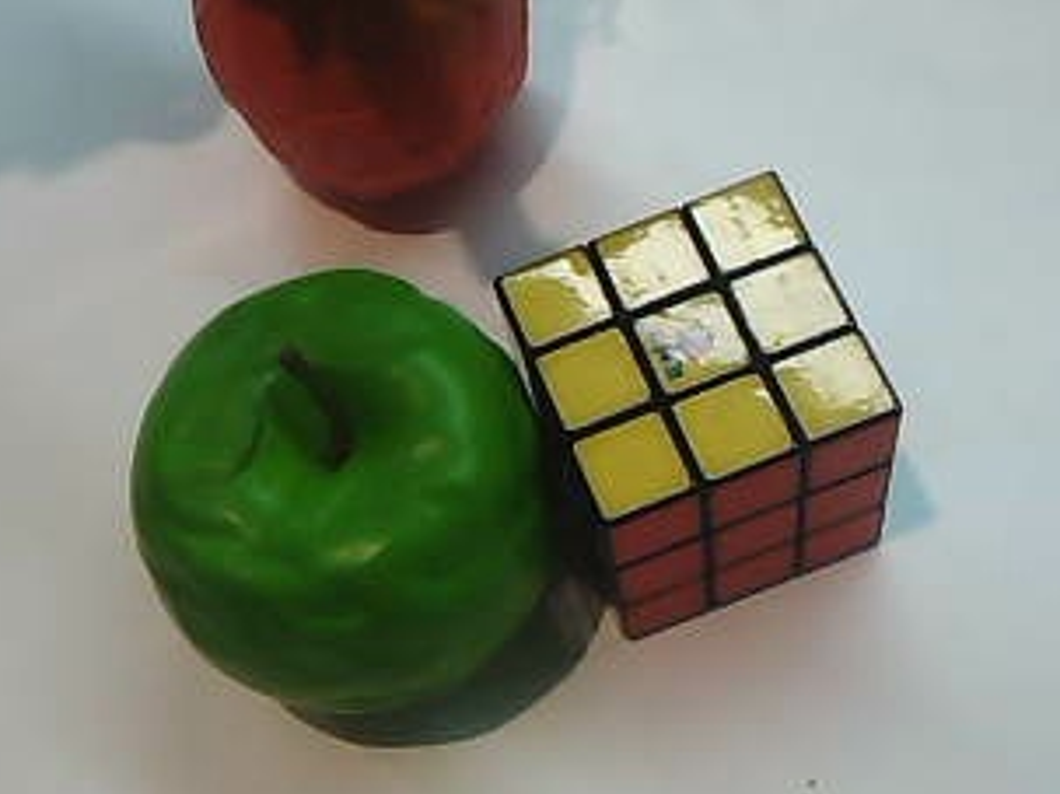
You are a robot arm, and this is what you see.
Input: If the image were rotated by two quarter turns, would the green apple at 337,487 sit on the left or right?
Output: right
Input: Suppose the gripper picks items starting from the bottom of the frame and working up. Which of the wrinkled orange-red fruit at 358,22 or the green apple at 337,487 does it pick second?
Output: the wrinkled orange-red fruit
